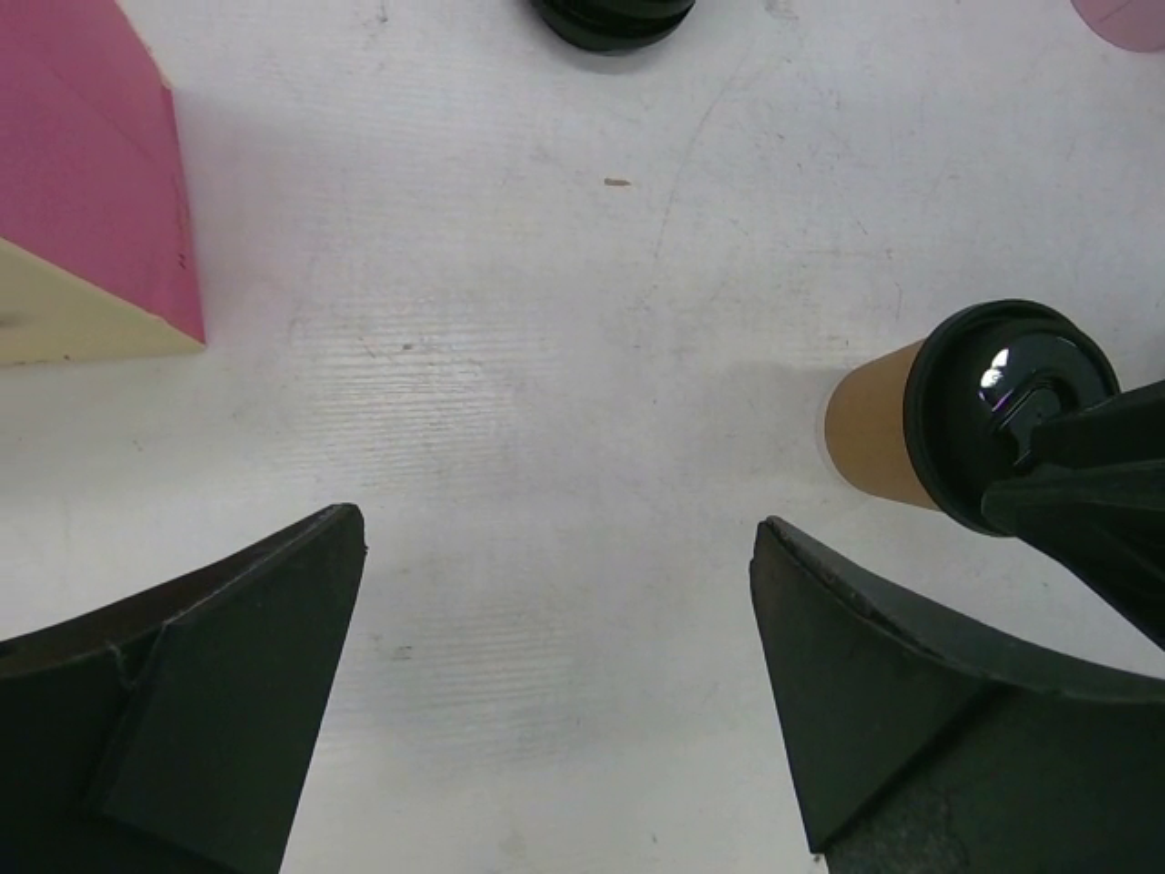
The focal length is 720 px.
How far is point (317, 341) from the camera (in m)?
0.301
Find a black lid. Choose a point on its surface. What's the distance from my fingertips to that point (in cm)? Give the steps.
Where the fingertips would meet: at (554, 528), depth ≈ 14.9 cm
Black lid: at (1005, 365), depth ≈ 25.2 cm
Forward = object depth − fingertip depth = 25.2 − 14.9 = 10.3 cm
Right of the fingertips ≈ 15.7 cm
Down from the fingertips ≈ -4.6 cm
Straight-line distance = √(forward² + right² + down²) = √(10.3² + 15.7² + (-4.6)²) = 19.3 cm
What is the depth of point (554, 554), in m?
0.320
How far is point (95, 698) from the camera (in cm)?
6.9
